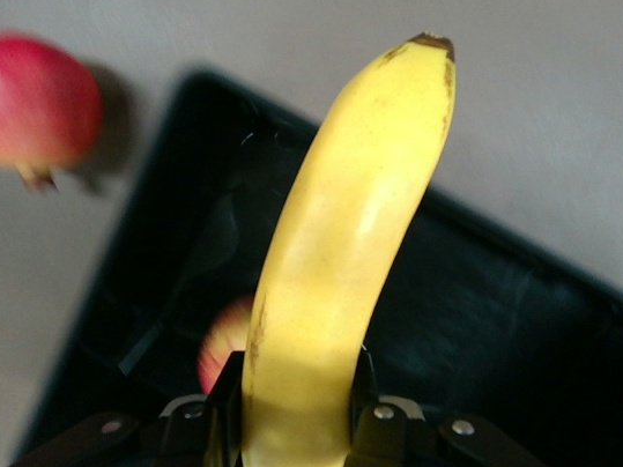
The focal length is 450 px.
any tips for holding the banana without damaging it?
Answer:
grip it gently around the middle so the soft flesh doesn't bruise.
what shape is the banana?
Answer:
it's long and gently curved, narrowing toward the tip.
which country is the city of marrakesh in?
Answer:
marrakesh is in morocco.
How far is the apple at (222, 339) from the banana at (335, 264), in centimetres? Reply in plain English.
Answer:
Roughly 16.8 cm in a straight line.
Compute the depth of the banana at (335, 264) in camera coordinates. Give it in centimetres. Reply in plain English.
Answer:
It's 11.7 cm away.
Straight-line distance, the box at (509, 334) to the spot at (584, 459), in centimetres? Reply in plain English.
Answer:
~9.4 cm
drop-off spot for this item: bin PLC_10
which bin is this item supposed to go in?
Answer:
bin PLC_10
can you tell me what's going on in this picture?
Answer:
a gripper is holding a yellow banana over a black tray on a plain grayish surface. a red and yellow apple sits in the tray, partly hidden behind the banana. a red pomegranate lies outside the tray on the left.
